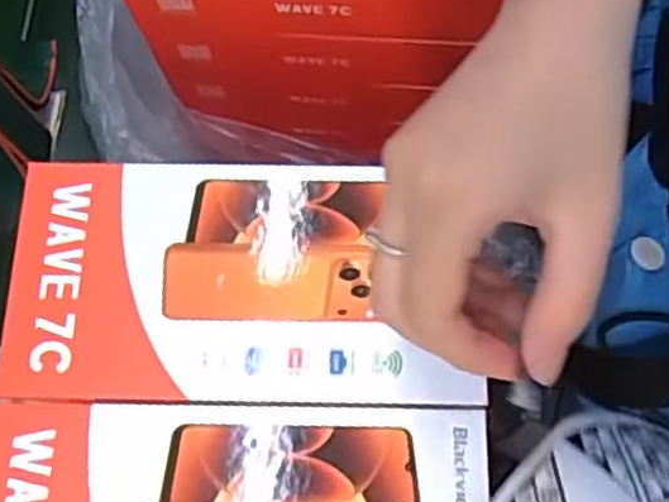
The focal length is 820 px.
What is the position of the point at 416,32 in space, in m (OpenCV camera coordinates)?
(0.041, -0.109, 0.397)

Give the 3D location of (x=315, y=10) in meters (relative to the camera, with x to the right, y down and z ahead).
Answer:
(-0.009, -0.115, 0.378)

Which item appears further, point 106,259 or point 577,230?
point 106,259

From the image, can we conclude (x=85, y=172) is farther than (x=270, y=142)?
No

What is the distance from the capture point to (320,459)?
0.995ft

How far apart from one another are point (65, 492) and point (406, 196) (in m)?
0.163

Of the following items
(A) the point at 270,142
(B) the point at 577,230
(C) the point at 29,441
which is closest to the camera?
(B) the point at 577,230

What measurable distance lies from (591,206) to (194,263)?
151mm

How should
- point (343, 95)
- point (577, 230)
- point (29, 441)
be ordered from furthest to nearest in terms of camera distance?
1. point (343, 95)
2. point (29, 441)
3. point (577, 230)

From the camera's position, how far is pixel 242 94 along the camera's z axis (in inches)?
19.36

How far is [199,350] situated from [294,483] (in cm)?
5.8

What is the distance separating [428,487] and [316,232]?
10.0cm

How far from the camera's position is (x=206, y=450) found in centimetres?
30.4

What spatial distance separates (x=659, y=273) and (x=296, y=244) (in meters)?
0.248

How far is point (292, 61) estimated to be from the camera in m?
0.438

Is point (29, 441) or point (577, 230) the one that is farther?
point (29, 441)

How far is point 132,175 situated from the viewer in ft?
1.079

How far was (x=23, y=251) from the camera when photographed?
0.325 metres

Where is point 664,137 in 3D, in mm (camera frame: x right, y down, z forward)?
(180, -63, 443)

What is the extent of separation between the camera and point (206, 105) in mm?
511

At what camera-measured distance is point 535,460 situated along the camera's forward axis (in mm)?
287

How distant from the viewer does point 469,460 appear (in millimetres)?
303

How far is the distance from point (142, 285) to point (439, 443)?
12.4 centimetres
